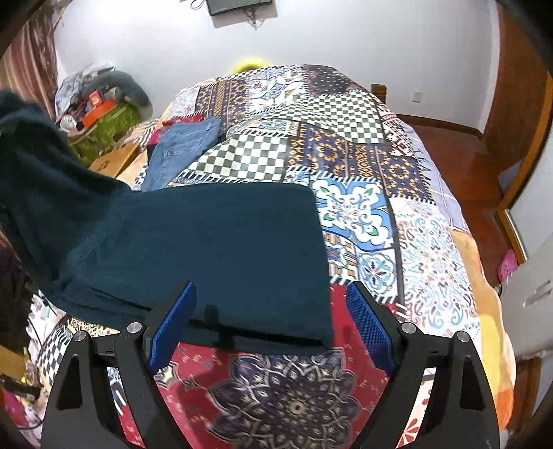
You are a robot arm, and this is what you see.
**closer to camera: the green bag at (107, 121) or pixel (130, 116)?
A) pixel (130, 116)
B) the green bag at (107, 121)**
B)

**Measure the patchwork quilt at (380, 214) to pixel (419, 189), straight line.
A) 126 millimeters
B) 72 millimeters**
A)

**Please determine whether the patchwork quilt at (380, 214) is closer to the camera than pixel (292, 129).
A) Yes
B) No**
A)

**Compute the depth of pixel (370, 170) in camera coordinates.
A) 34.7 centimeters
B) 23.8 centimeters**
A)

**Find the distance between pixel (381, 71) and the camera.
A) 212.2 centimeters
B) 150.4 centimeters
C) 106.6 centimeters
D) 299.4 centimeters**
C)

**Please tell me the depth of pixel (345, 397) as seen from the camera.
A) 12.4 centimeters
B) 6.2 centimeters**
A)

